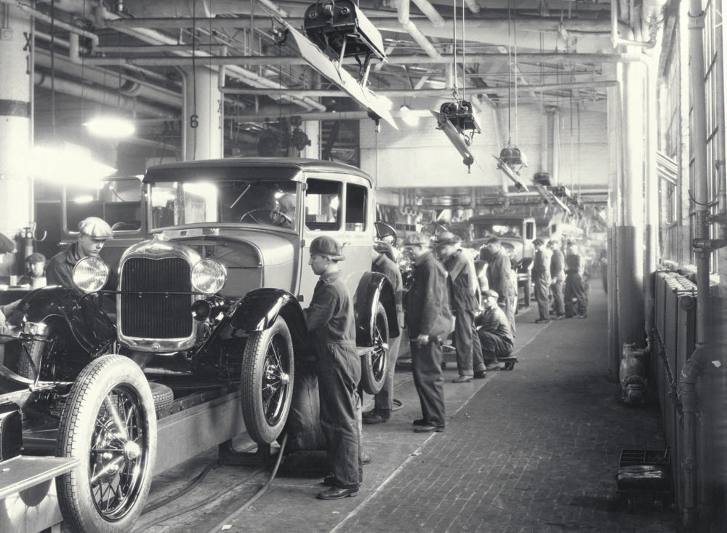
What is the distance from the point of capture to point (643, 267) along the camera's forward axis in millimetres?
9117

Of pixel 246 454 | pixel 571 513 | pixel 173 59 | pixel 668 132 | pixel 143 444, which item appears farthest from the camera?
pixel 173 59

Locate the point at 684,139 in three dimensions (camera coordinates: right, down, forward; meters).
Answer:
(3.17, -1.26, 7.83)

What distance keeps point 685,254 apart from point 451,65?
9021 millimetres

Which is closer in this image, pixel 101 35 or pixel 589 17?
pixel 589 17

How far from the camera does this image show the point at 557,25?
12109mm

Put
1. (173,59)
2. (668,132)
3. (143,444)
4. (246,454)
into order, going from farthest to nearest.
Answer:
(173,59) → (668,132) → (246,454) → (143,444)

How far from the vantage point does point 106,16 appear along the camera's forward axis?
41.4 feet

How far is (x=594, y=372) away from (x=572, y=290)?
8449 mm

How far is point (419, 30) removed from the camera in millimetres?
13078

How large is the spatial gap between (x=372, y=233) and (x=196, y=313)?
110 inches

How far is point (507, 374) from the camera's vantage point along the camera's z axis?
34.7ft

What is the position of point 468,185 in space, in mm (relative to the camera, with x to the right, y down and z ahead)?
(3450, -2650, 26000)

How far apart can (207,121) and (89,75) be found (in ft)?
11.4

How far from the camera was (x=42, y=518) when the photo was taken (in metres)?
3.47

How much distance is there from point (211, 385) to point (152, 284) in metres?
0.82

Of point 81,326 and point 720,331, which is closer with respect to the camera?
point 720,331

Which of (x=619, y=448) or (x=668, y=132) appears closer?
(x=619, y=448)

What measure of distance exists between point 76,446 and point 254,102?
65.5 ft

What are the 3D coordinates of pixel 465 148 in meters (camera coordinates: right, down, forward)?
(1.21, -1.39, 9.36)

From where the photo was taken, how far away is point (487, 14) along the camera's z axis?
13.1 meters

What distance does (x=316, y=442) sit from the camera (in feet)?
19.0

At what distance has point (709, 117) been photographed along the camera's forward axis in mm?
5949
